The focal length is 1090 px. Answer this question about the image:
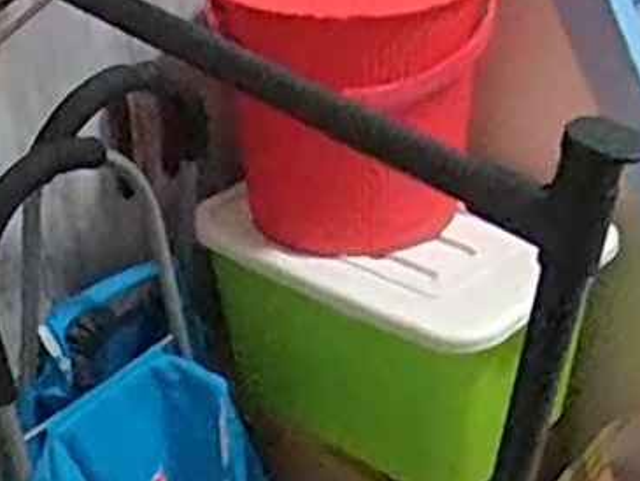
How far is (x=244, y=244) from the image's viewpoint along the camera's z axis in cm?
112.8

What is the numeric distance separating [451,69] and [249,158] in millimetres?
238

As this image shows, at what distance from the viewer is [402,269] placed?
106.5 cm

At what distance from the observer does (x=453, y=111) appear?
3.408 feet

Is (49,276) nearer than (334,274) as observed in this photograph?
No

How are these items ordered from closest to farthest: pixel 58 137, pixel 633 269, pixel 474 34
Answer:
pixel 58 137 < pixel 474 34 < pixel 633 269

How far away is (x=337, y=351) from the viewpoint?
1.154 metres

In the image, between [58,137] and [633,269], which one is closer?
[58,137]

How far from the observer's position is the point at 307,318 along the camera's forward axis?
115.0cm

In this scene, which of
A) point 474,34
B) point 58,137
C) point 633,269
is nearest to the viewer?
point 58,137

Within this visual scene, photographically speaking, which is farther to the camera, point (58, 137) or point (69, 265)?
point (69, 265)

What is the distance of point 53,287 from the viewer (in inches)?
46.90

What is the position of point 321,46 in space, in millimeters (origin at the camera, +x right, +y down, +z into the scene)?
(1, -174, 1012)

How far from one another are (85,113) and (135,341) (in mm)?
299

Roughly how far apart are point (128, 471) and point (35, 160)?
0.348 meters

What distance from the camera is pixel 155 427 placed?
109.3 cm

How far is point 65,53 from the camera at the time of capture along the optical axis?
1.025m

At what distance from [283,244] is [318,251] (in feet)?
0.122

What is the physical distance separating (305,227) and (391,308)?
6.34 inches

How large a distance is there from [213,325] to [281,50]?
33.1cm

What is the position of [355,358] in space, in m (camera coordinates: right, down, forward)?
(0.037, 0.126, 1.148)

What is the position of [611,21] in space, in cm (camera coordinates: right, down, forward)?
(27.8, -20.7, 108.6)

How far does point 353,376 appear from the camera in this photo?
3.799ft
